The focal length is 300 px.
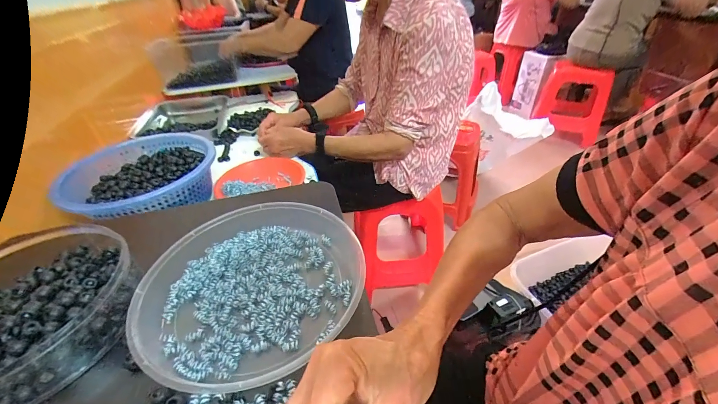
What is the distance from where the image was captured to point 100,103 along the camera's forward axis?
96.2cm

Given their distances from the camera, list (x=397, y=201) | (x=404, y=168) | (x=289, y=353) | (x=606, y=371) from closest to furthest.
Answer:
(x=606, y=371) → (x=289, y=353) → (x=404, y=168) → (x=397, y=201)

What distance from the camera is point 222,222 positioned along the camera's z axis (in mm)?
399

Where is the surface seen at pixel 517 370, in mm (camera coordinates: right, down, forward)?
(178, 189, 340)

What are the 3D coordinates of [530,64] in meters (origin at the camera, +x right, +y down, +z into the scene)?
(1.270, -1.019, 2.257)

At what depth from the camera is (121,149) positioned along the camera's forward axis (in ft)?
2.30

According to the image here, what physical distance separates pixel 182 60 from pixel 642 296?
167.0cm

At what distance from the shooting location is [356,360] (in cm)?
19.6

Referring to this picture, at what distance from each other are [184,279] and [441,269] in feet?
0.96

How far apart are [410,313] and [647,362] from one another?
3.416 ft

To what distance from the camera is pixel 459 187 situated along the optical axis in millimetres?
1393

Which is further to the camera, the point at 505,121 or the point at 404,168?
the point at 505,121

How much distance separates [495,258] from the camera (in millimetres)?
325

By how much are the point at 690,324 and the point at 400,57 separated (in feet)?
2.05

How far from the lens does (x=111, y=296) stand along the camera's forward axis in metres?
0.32

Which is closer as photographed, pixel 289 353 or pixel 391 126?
pixel 289 353

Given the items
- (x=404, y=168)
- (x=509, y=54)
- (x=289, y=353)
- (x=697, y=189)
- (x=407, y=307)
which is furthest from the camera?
(x=509, y=54)

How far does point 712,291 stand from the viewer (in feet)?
0.52

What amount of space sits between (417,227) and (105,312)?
1.40 m

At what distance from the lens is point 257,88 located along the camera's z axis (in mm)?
1133

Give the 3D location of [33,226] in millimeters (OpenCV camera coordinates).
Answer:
(-818, 62, 763)

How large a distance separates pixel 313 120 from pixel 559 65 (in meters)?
1.87
